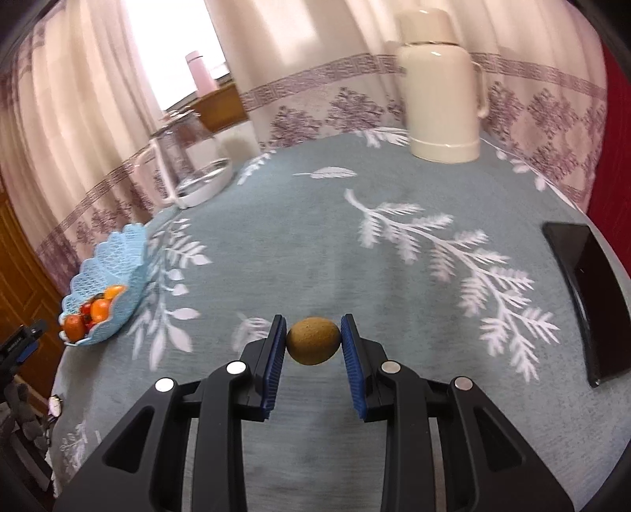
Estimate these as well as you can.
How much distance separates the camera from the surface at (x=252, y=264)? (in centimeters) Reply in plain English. The surface at (x=252, y=264) sits about 24.9 cm away.
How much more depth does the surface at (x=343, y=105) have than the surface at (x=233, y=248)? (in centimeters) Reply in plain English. 20.8 cm.
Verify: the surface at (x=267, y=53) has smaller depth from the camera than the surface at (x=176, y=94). yes
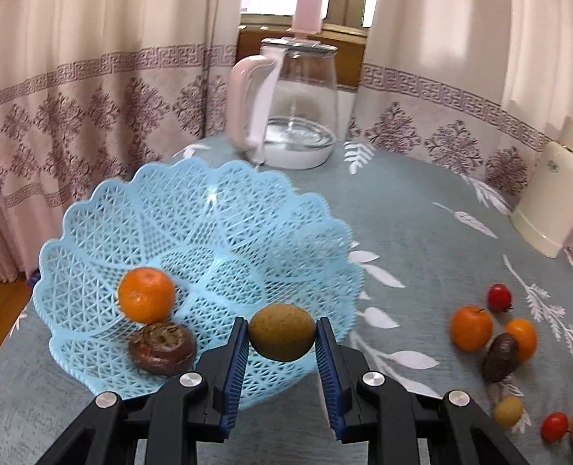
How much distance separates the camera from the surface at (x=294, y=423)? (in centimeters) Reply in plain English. The surface at (x=294, y=423) sits about 13.8 cm away.
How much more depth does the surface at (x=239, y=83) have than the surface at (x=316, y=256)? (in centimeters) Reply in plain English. 9.1 cm.
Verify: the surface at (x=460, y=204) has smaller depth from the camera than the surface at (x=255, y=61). no
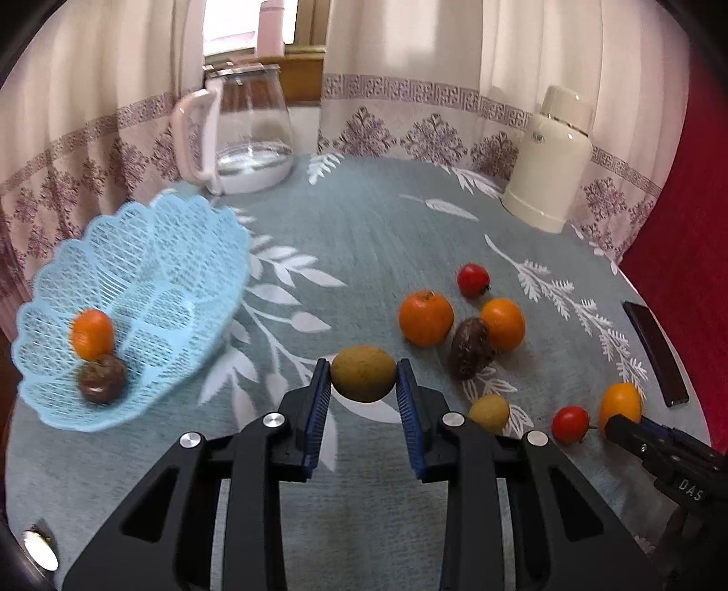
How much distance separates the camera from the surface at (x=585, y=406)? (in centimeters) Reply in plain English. The surface at (x=585, y=406) sits about 15.8 cm away.
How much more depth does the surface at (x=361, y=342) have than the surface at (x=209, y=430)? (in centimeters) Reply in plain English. 6.1 cm.
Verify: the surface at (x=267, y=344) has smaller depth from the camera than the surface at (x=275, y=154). yes
